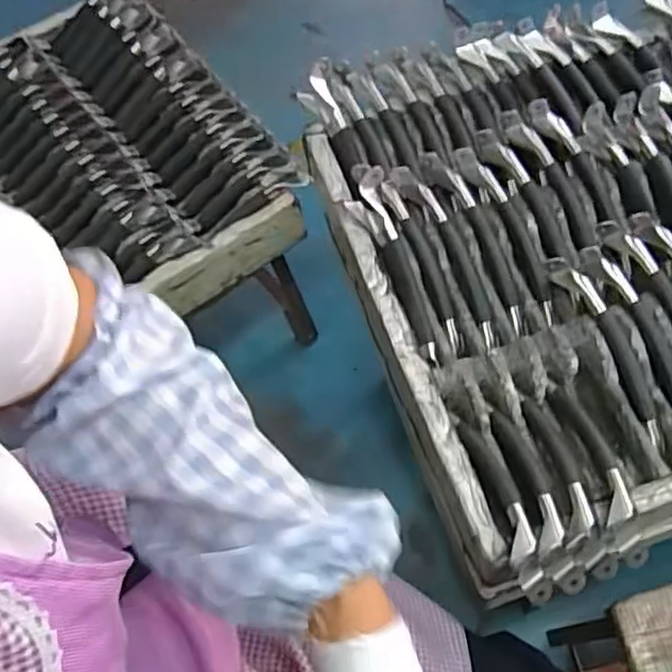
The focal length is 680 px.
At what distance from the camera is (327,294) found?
1467mm

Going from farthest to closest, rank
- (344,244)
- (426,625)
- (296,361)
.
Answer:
(296,361) > (344,244) > (426,625)

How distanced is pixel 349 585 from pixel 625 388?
41.6 cm

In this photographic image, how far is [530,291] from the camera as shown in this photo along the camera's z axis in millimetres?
701

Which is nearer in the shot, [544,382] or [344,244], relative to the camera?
[544,382]

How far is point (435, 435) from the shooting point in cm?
59.1

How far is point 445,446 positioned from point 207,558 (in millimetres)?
297

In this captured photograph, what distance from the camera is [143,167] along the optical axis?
3.399 ft

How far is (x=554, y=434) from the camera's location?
2.044 feet

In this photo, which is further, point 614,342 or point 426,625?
point 614,342

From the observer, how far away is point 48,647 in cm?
26.5

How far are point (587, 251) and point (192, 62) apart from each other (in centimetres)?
70.9

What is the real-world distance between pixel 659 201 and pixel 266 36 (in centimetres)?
166.5

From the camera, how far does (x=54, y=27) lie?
3.969ft

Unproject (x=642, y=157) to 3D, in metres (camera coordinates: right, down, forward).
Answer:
(0.342, -0.195, 0.744)

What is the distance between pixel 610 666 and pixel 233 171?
3.008ft

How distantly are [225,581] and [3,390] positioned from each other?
13.2 cm

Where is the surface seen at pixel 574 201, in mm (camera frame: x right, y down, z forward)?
(264, -145, 739)

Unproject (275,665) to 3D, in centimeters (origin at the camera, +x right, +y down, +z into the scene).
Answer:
(-4.5, 24.8, 49.3)

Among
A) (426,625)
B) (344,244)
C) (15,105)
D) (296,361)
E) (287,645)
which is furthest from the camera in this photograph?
(296,361)

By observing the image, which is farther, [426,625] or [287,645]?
[426,625]

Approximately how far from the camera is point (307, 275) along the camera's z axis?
147.5 centimetres

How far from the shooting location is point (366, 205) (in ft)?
2.350
